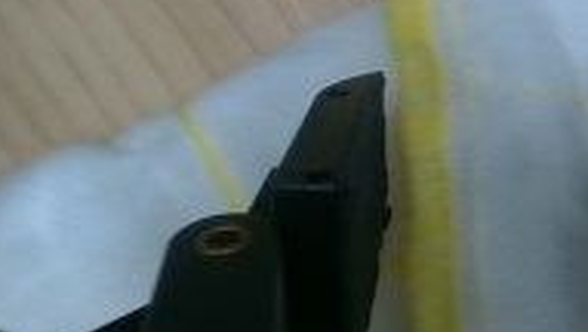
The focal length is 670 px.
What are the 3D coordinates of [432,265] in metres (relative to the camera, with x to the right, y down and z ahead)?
(0.022, 0.016, 0.107)

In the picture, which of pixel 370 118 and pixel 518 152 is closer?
pixel 370 118

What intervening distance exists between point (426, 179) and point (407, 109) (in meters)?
0.013

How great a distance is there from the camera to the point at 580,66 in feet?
0.372

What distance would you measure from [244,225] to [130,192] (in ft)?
0.102

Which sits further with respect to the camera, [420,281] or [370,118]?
[420,281]

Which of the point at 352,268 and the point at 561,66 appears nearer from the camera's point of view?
the point at 352,268

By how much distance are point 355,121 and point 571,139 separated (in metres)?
0.050

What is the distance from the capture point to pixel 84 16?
0.454ft

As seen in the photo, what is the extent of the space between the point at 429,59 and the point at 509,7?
2.0 centimetres

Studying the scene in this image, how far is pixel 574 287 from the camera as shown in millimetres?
105

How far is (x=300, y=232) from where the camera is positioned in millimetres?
72

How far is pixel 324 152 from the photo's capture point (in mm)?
77

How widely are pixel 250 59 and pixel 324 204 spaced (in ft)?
0.224

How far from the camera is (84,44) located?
0.136 m

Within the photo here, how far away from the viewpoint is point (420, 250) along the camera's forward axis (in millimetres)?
107

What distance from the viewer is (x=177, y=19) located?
137 millimetres

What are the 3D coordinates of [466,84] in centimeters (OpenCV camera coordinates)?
(3.0, -1.4, 11.5)

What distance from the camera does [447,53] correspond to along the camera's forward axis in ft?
0.379

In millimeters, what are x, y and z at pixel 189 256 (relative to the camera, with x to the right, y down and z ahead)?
(-10, 9, 69)
